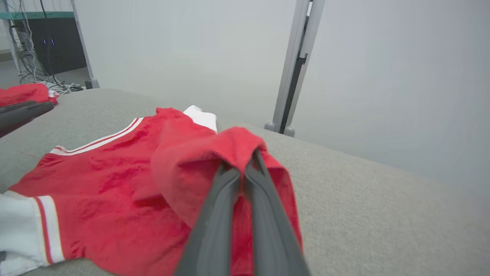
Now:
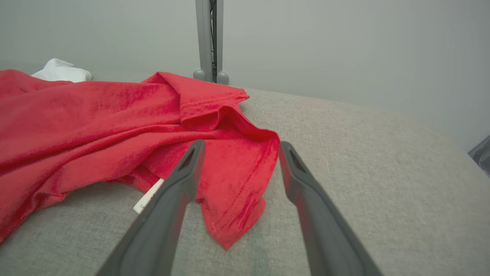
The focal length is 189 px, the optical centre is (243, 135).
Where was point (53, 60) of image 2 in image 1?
[192, 106]
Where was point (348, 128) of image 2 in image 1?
[420, 197]
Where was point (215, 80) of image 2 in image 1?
[282, 132]
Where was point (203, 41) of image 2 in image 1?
[280, 101]
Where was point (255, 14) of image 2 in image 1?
[330, 88]
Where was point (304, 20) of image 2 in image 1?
[372, 97]
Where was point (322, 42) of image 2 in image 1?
[387, 116]
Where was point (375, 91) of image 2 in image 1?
[436, 166]
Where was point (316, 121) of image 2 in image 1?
[392, 186]
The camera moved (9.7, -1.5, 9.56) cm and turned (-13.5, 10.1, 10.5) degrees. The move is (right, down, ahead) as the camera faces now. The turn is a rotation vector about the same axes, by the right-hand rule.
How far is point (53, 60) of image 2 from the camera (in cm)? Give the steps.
Match in image 1: (192, 106)
Lens distortion: too large to triangulate
Depth by eye ≈ 28.3 cm
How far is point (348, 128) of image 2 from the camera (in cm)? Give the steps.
Match in image 1: (420, 197)
Lens distortion: too large to triangulate
Depth by eye ≈ 25.6 cm
